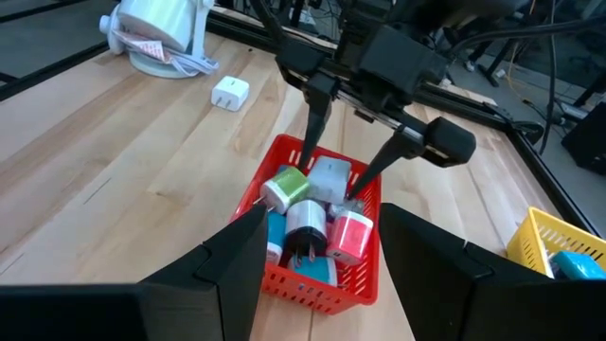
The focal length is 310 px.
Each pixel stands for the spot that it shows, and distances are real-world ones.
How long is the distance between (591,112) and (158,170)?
3715 mm

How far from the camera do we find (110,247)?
9.59 inches

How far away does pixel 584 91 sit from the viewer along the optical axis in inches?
136.07

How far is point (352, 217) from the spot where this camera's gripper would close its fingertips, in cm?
14.6

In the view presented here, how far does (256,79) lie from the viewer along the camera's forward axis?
52.0cm

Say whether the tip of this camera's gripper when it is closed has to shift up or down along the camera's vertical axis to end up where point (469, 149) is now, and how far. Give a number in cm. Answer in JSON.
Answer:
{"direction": "up", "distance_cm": 3.3}

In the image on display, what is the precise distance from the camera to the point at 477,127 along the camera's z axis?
0.626 meters

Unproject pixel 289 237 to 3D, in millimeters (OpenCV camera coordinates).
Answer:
(-10, 54, 241)

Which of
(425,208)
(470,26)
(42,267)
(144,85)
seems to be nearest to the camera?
(42,267)

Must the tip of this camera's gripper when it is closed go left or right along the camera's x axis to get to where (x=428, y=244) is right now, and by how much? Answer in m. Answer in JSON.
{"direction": "right", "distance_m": 0.020}

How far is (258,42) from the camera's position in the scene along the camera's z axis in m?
0.616

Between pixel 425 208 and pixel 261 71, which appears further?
pixel 261 71

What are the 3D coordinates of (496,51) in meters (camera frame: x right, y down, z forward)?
(2.370, -1.409, 3.722)

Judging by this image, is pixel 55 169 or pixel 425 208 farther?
pixel 425 208

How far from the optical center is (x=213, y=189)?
1.036ft

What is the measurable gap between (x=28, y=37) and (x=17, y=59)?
306 millimetres

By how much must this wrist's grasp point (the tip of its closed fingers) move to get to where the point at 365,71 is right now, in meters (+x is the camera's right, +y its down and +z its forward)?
(0.035, -0.087, 0.111)

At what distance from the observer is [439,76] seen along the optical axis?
0.218 meters

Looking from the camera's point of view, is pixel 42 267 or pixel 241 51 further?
pixel 241 51

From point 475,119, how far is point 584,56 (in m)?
4.416

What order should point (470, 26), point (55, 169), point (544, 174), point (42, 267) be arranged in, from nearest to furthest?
point (42, 267)
point (470, 26)
point (55, 169)
point (544, 174)

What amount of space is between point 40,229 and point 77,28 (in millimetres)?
2614

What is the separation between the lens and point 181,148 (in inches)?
13.70

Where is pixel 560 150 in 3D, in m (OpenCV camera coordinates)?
(2.409, -0.161, 2.849)

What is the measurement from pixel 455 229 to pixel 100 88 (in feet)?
1.558

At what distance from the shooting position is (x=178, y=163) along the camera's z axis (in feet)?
1.081

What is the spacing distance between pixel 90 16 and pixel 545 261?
3.074 meters
